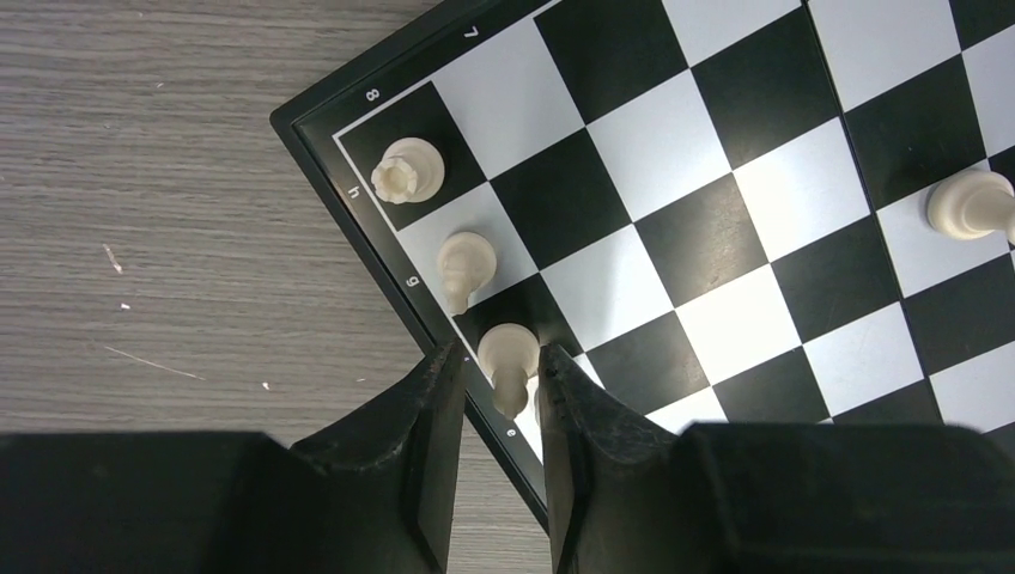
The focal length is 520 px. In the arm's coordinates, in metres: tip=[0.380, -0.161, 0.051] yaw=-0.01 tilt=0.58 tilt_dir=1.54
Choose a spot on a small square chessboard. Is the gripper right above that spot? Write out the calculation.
Small square chessboard: at (699, 148)
Spot straight below the gripper: (498, 338)
Offset right in the image ≈ 0.057 m
Offset up in the image ≈ 0.057 m
Image right, in the arm's axes = (cos(yaw), sin(yaw)) = (cos(-0.01), sin(-0.01)) = (1.000, -0.010)
Image up, in the arm's axes = (-sin(yaw), cos(yaw)) = (0.010, 1.000)
Move = offset right × image right + offset up × image up = 0.057 × (1.000, -0.010) + 0.057 × (0.010, 1.000) = (0.058, 0.056) m
Target = tip + move = (0.380, -0.161) + (0.058, 0.056) = (0.438, -0.105) m
Length of the move = √(0.058² + 0.056²) = 0.081 m
Lined up (within 0.02 m)? 0.081 ≥ 0.02, so no
